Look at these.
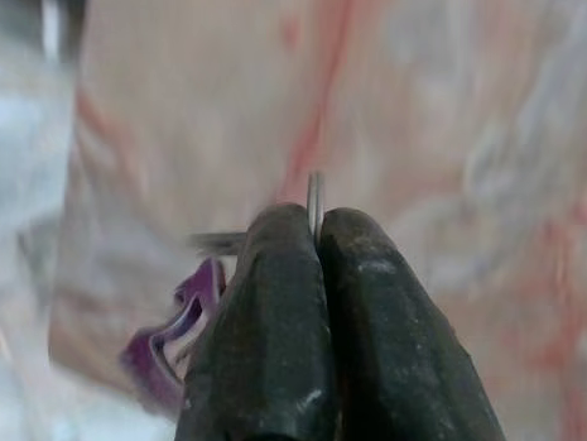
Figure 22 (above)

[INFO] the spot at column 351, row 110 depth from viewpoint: 255 mm.
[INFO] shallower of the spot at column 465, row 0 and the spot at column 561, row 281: The spot at column 465, row 0.
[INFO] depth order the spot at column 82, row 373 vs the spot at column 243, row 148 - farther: The spot at column 82, row 373.
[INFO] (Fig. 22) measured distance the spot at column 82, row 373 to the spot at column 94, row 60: 379 mm.
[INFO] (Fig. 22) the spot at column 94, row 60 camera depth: 263 mm.
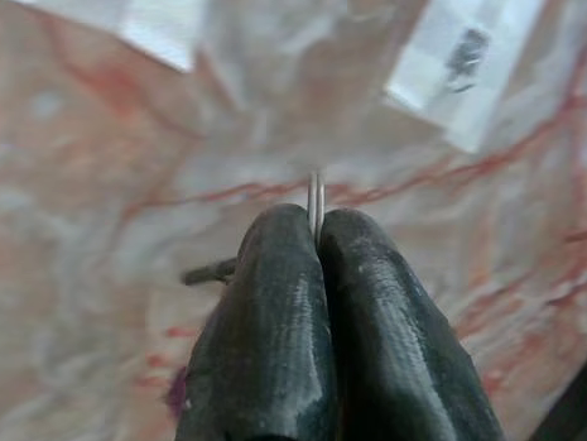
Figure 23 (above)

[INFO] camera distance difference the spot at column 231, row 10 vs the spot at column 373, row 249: 137 mm.
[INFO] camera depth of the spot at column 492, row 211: 396 mm.
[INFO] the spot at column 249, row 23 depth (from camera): 220 mm.
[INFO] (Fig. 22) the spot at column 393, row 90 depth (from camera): 243 mm.
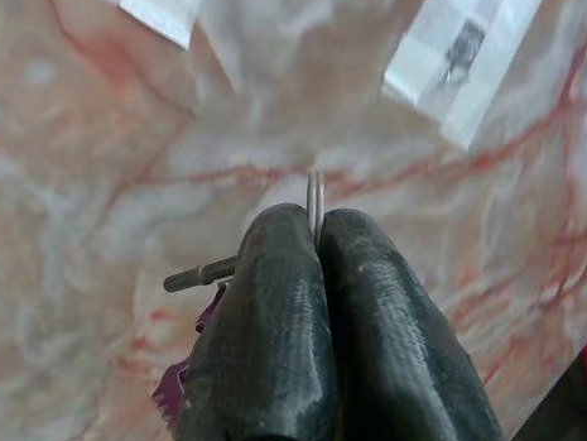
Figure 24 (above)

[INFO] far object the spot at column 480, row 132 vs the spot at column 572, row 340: The spot at column 572, row 340.
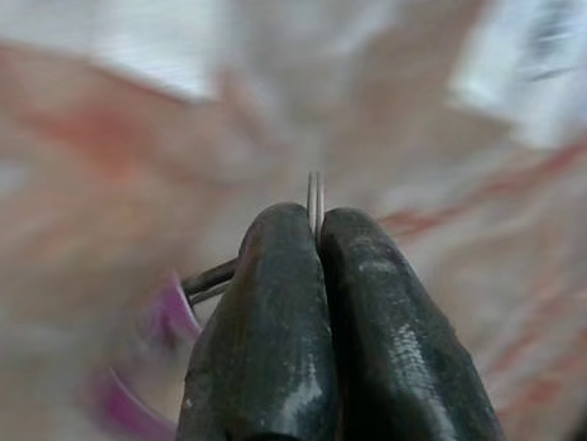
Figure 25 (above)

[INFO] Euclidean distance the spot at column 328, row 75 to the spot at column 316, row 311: 121 mm.
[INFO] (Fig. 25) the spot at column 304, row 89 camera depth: 166 mm.
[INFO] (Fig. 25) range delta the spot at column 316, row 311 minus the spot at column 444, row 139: -159 mm.
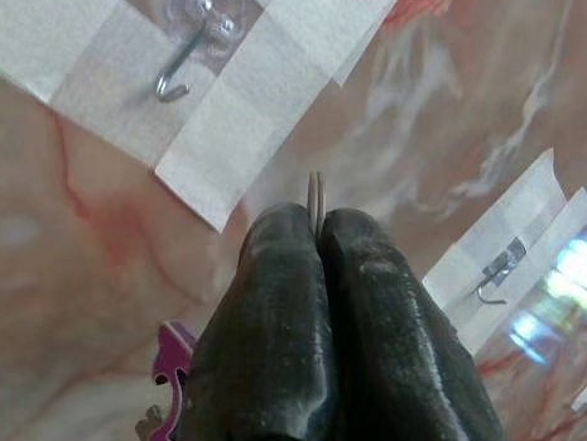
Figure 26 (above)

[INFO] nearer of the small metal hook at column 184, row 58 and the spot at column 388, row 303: The spot at column 388, row 303.
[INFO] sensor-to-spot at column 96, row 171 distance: 135 mm.
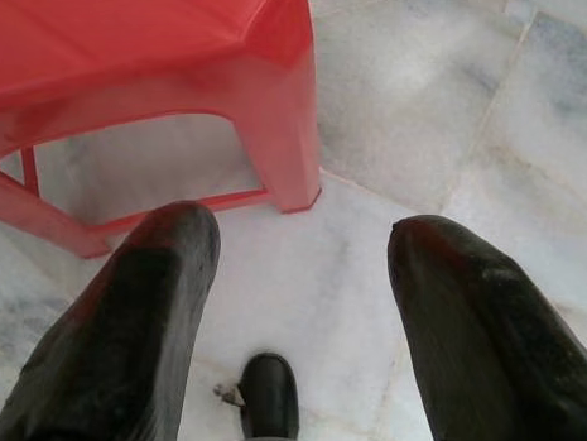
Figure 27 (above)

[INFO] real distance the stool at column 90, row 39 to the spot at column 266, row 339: 493 mm.
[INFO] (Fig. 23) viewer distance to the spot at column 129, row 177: 229 mm.
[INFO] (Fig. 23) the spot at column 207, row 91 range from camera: 227 mm.
